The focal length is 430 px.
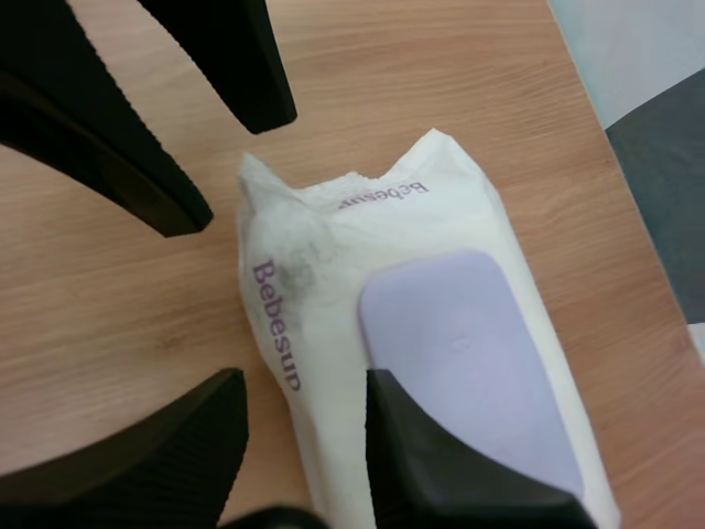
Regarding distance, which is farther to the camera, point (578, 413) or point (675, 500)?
point (675, 500)

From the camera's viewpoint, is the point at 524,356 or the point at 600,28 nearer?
the point at 524,356

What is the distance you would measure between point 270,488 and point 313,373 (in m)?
0.085

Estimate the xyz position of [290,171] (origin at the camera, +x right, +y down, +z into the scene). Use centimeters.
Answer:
(-3.7, -5.5, 24.2)

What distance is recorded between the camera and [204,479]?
92 mm

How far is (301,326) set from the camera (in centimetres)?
15.8

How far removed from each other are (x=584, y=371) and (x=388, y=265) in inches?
7.00

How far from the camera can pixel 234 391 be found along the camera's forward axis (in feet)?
0.368

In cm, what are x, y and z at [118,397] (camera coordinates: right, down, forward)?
(-10.8, 5.9, 19.3)

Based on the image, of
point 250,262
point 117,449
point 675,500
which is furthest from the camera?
point 675,500

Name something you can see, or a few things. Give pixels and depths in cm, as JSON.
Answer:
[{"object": "pack", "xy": [320, 276], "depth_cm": 16.1}, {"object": "lid", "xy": [468, 353], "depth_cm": 16.4}]

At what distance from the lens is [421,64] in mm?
286

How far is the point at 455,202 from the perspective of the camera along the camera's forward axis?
0.191 metres

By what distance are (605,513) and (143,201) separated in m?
0.209

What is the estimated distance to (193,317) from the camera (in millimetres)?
210

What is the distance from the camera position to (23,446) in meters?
0.179

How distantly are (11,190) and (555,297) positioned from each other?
306 mm

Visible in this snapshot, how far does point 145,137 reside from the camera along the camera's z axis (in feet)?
0.328
